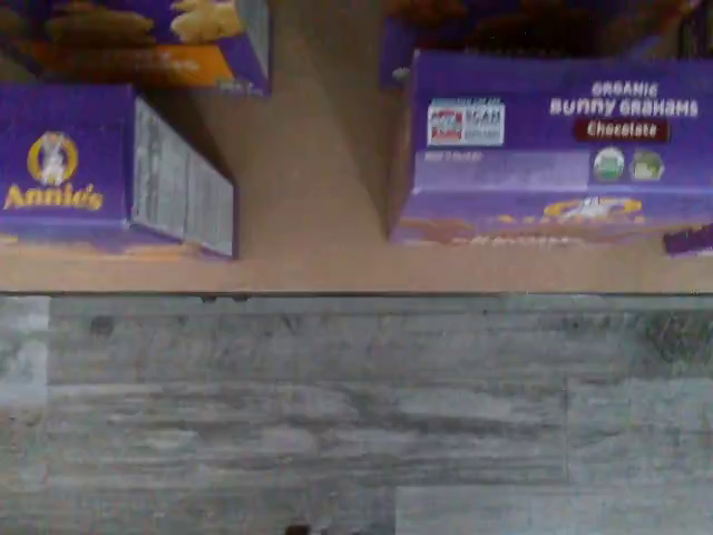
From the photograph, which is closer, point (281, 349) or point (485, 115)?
point (485, 115)

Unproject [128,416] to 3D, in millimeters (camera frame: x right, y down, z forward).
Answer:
(-170, 98, 484)

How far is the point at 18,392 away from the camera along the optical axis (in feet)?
1.587

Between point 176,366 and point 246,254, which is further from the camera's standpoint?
point 176,366

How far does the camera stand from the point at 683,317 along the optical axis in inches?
19.36

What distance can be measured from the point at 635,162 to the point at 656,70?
30 millimetres

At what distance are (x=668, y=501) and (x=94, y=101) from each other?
1.506ft

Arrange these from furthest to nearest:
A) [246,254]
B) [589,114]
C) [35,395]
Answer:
[35,395]
[246,254]
[589,114]

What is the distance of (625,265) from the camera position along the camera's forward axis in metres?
0.421

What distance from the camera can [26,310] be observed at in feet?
1.595

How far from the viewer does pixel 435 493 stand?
1.588 ft

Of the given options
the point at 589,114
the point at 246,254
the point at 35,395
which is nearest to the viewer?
the point at 589,114

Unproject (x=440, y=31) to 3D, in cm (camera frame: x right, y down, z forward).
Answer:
(3.6, -12.1, 33.0)

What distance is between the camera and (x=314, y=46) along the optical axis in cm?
42.5

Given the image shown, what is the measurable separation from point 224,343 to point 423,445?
16.2 cm

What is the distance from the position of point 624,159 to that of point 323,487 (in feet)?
1.129

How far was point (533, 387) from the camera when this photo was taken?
1.601 feet

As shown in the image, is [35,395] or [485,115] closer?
[485,115]

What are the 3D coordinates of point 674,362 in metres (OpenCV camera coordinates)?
(0.224, 0.060, 0.490)

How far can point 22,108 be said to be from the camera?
22.1cm

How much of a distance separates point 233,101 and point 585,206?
25.2 cm

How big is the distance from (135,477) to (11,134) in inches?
12.85

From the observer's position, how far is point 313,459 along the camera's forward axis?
48.4 centimetres
